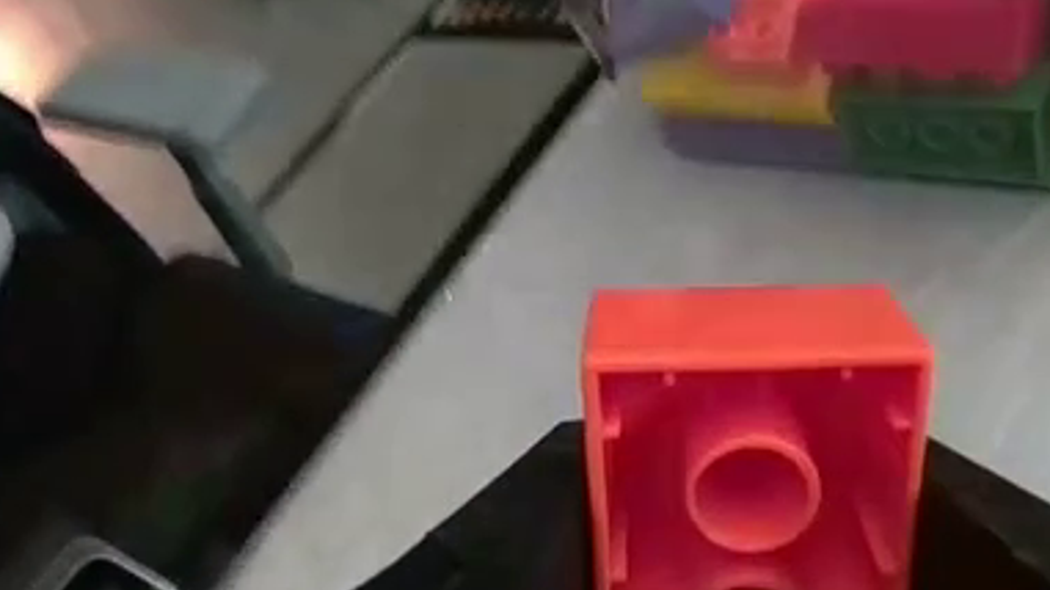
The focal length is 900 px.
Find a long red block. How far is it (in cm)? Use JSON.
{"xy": [756, 390], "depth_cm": 8.7}
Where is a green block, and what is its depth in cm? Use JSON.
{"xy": [938, 133], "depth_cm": 28.8}
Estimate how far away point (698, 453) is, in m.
0.084
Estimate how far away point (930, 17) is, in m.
0.255
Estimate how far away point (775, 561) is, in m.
0.091
